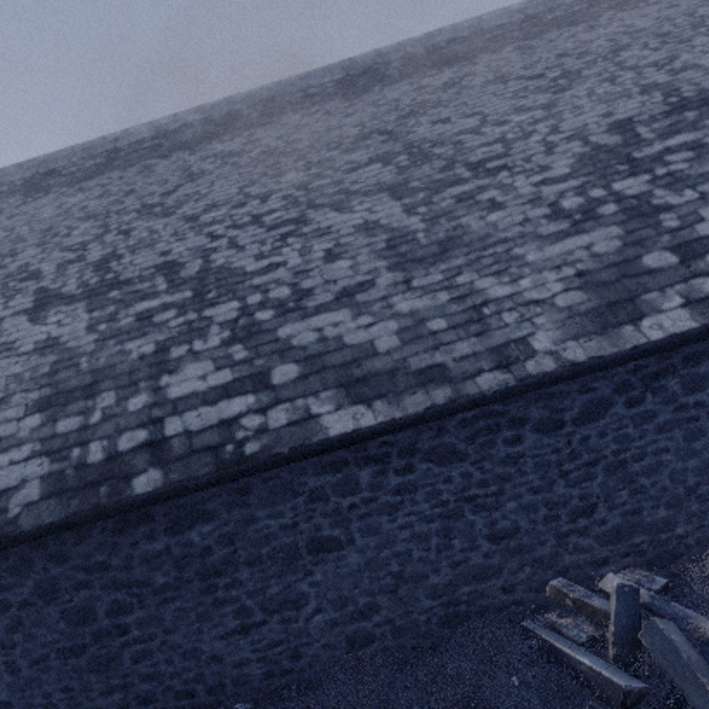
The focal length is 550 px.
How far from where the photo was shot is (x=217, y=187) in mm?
9834

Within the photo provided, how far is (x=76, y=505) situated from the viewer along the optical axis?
5462 mm

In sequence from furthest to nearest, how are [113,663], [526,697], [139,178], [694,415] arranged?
[139,178]
[694,415]
[113,663]
[526,697]

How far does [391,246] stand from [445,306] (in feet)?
4.88

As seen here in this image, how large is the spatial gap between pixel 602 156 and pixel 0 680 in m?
10.2

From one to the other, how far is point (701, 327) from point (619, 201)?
234cm

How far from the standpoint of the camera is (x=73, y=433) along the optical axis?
6.17m

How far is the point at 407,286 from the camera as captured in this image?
23.7ft

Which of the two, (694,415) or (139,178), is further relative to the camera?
(139,178)

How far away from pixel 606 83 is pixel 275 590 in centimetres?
948

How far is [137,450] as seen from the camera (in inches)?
232

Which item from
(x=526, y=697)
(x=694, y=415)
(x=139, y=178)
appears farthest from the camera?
(x=139, y=178)

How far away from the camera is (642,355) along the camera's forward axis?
6.07m

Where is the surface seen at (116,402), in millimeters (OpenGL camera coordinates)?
(-2907, -581, -6423)

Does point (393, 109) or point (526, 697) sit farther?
point (393, 109)

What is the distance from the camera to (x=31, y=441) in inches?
243

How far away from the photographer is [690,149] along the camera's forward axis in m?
8.27

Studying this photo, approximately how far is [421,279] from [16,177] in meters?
9.25

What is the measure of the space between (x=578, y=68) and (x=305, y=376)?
7.98 m

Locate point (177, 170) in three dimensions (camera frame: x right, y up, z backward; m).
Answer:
(-3.41, 3.46, -10.56)

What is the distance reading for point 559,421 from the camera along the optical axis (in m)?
6.18

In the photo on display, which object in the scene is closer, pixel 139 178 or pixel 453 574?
pixel 453 574

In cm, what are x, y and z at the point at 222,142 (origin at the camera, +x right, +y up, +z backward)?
(-267, 413, -1112)
